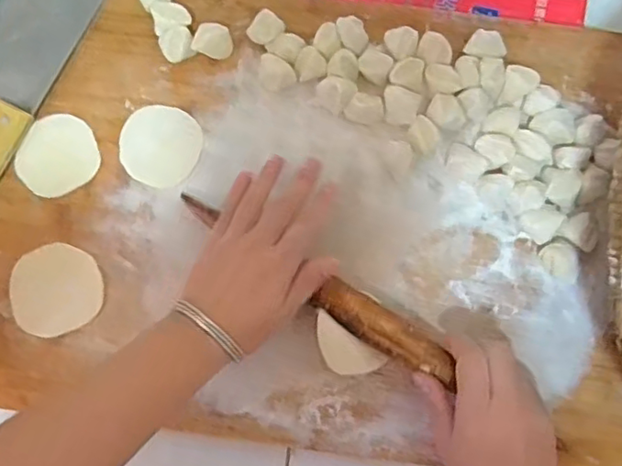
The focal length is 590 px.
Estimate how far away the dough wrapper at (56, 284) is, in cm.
46.3
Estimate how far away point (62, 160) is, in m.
0.478
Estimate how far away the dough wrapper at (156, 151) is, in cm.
47.8
